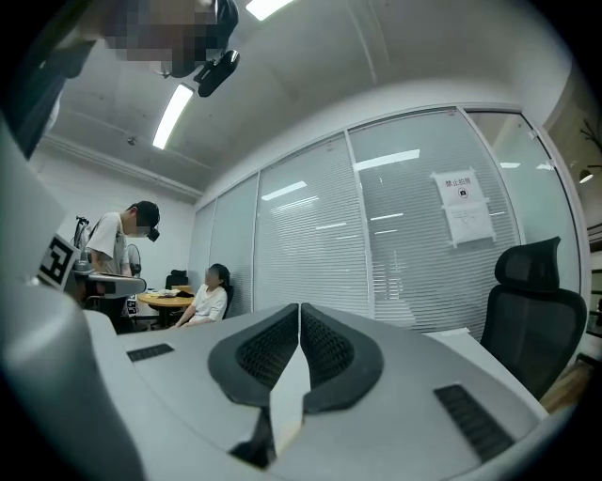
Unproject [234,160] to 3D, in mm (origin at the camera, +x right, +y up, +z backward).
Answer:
(-1145, 1336, -2167)

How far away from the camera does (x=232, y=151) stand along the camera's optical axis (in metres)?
2.304

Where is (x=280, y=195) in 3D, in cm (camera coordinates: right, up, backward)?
(-19.9, 41.0, -137.7)

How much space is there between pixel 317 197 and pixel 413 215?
715 millimetres

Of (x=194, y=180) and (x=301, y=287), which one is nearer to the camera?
(x=301, y=287)

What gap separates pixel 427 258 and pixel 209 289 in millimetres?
1909

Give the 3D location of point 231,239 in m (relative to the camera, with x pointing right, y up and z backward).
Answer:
(-0.884, -0.027, -1.723)

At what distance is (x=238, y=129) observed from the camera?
6.992 ft

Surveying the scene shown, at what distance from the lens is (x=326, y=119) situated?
124.7cm

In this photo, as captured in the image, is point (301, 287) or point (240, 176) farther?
point (240, 176)

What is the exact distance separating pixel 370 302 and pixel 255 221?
1311 millimetres

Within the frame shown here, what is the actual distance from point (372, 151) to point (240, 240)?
1611 mm

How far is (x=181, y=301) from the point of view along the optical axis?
4.544ft

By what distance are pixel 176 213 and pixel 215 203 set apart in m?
1.361

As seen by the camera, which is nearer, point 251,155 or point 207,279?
point 207,279

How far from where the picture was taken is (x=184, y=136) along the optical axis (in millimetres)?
2046

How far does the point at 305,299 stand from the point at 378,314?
0.530 meters

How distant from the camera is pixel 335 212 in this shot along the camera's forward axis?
3.403ft

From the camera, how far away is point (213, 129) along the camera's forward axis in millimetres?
2049

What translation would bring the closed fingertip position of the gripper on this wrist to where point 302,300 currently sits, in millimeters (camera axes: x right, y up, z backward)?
(20, -438, -944)

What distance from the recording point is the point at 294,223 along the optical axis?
4.008 ft

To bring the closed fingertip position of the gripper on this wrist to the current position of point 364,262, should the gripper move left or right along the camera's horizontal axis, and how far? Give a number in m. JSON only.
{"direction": "right", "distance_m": 0.418}

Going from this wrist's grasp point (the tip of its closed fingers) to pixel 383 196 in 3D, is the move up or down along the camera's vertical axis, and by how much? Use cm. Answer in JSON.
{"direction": "up", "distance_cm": 32.5}

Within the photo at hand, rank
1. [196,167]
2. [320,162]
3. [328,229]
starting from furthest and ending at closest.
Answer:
[196,167] → [320,162] → [328,229]

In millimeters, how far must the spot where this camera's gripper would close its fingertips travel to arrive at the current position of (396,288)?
892

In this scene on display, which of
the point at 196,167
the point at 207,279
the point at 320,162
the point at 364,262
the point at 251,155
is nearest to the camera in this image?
the point at 364,262

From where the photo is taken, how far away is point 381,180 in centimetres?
88.5
